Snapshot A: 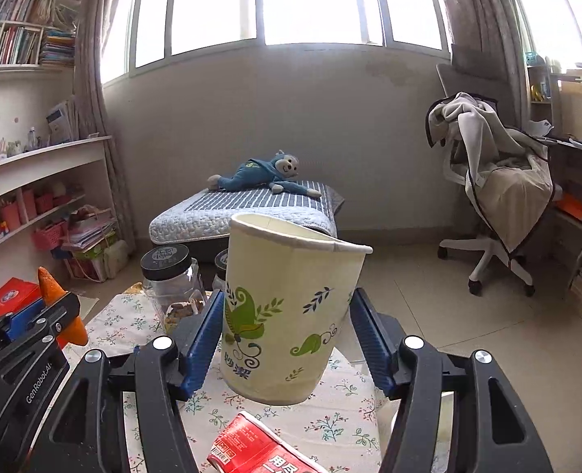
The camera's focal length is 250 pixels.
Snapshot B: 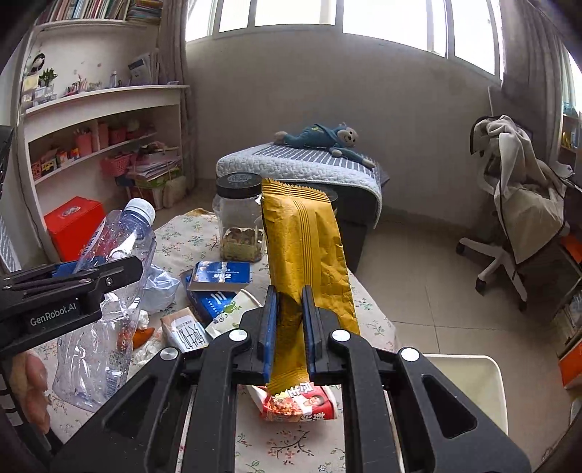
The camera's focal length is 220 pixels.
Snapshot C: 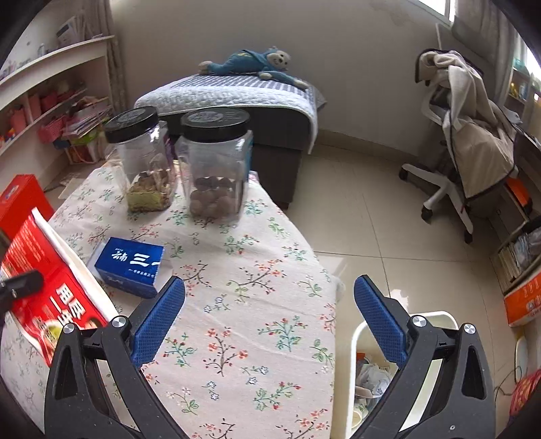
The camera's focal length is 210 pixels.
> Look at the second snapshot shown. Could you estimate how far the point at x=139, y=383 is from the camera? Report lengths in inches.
1.8
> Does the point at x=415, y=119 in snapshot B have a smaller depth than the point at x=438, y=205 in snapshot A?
Yes.
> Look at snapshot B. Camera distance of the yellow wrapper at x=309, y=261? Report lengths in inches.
4.9
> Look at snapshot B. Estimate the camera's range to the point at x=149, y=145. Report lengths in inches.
40.4
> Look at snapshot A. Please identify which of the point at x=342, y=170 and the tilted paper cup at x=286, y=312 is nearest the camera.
tilted paper cup at x=286, y=312
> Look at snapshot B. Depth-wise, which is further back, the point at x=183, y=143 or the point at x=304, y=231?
point at x=183, y=143
